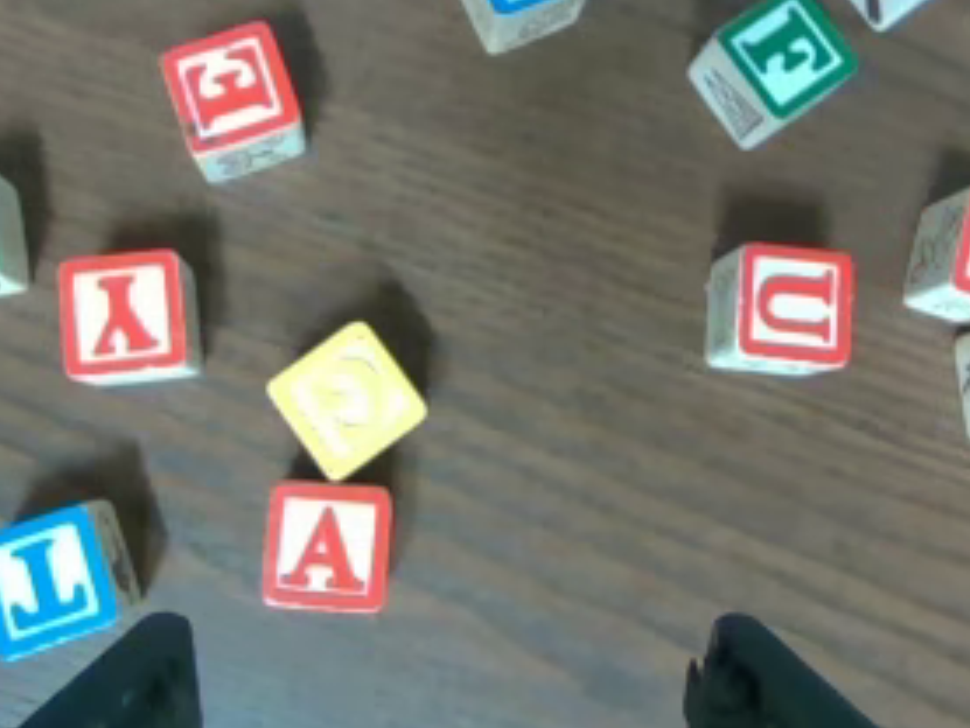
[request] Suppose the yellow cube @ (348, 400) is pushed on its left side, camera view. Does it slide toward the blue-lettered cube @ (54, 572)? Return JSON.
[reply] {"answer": "no"}
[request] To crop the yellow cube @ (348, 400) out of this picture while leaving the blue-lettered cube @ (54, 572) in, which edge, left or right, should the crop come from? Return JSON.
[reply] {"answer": "right"}
